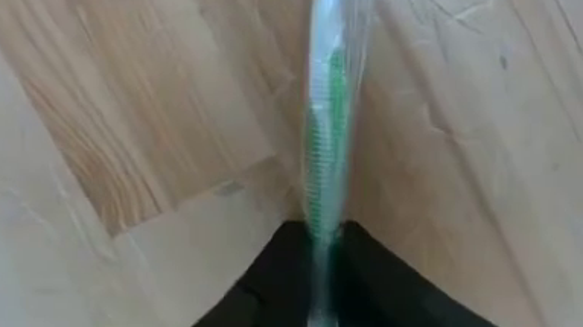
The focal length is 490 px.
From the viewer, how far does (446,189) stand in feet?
0.333

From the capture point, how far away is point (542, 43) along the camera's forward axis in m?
0.095

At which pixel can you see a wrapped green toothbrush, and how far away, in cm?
(321,111), 10.0 cm

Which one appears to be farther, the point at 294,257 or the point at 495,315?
the point at 495,315

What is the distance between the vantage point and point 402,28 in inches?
3.78

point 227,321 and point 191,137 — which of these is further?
point 191,137

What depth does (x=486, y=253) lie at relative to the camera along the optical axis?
103 mm

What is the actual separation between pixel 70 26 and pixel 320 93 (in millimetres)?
54

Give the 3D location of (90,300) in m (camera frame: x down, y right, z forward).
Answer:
(0.032, -0.046, 0.112)

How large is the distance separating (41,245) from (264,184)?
54 millimetres

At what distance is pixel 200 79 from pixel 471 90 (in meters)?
0.054

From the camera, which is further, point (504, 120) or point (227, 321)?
point (504, 120)

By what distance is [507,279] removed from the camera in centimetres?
10.4

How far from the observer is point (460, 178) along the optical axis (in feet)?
0.331

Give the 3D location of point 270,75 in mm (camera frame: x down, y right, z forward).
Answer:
(-18, -4, 100)

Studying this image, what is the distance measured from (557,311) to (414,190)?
39mm

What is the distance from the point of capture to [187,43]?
0.100 metres

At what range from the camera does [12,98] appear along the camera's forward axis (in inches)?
4.11
